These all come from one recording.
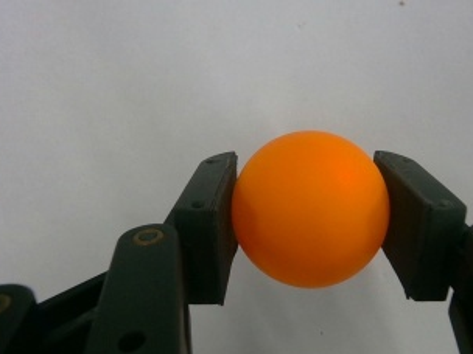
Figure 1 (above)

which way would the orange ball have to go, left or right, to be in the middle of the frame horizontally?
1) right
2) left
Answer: 2
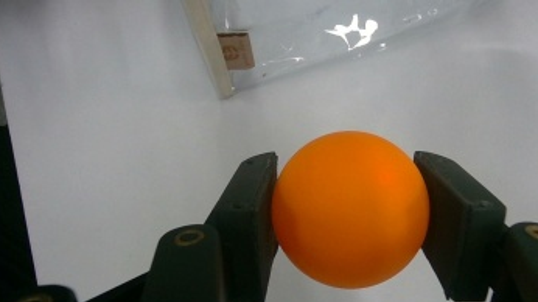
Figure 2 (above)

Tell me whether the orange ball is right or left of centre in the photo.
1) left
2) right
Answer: 2
